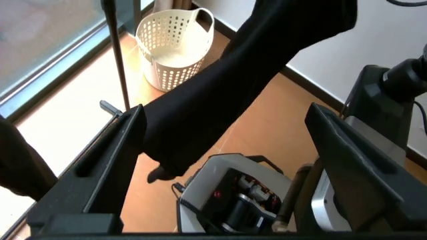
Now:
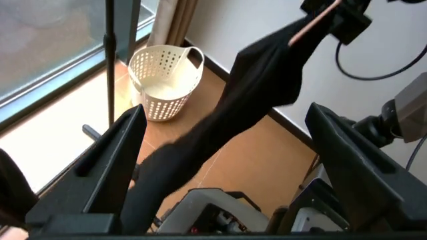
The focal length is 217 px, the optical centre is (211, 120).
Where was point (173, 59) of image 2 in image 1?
[181, 24]
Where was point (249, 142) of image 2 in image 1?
[268, 106]
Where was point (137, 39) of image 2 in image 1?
[142, 8]
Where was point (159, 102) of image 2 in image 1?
[172, 70]
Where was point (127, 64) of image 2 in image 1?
[134, 34]
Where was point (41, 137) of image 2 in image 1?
[63, 116]
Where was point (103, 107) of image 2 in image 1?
[117, 82]
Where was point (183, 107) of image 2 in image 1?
[196, 75]
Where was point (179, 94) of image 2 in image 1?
[191, 61]
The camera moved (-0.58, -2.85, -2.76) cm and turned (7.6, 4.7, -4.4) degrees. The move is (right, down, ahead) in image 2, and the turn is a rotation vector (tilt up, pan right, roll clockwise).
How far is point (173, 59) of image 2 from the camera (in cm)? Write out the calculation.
Same point in image 1: (181, 24)
Lens distortion: small
Corrected for the turn = (181, 24) rotated by (-7.6, -4.7, 4.4) degrees = (171, 53)
Shift in y = 53 - 59 = -6 px, too small to triangulate
Estimated depth ≈ 133.3 cm
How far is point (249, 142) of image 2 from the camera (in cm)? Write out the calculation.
Same point in image 1: (268, 106)
Lens distortion: small
Corrected for the turn = (268, 106) rotated by (-7.6, -4.7, 4.4) degrees = (249, 138)
Shift in y = 138 - 142 = -4 px, too small to triangulate
Estimated depth ≈ 159.3 cm
